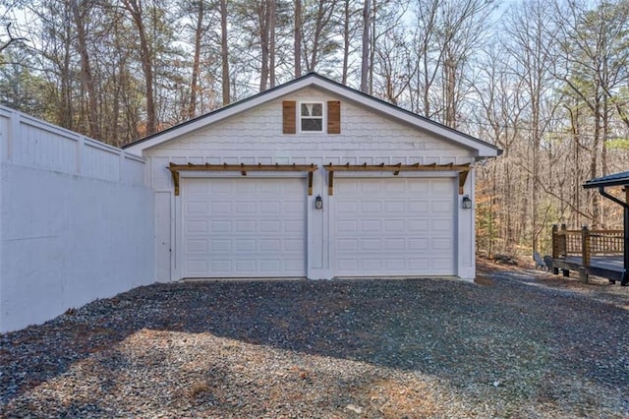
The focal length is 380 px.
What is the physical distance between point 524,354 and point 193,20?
51.5 ft

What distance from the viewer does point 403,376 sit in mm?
3471

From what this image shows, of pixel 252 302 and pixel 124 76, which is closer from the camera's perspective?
pixel 252 302

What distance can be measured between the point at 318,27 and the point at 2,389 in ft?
51.8

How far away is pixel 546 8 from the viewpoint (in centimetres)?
1670

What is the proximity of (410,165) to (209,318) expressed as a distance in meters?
5.20

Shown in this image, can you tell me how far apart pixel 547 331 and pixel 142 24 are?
1481 centimetres

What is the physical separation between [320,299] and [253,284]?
76.0 inches

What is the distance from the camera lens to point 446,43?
16656 mm

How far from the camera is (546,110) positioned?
17.8m

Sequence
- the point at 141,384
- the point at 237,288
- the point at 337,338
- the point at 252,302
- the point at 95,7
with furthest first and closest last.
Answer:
the point at 95,7 → the point at 237,288 → the point at 252,302 → the point at 337,338 → the point at 141,384

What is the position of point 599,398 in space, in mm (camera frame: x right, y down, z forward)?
(2366, 1573, 3150)

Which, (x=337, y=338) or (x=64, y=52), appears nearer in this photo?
(x=337, y=338)

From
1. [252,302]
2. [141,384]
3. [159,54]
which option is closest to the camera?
[141,384]

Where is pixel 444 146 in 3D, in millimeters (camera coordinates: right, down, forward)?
(2860, -1392, 8320)

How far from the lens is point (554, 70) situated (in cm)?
1688

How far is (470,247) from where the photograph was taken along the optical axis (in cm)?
830

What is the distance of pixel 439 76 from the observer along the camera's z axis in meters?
17.2

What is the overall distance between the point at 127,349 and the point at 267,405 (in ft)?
6.11

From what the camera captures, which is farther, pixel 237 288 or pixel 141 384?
pixel 237 288

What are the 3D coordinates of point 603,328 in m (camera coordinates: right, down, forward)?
(4.04, 1.65, 5.29)

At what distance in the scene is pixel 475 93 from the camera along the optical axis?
18078mm

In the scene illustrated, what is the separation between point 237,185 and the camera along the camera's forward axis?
834cm
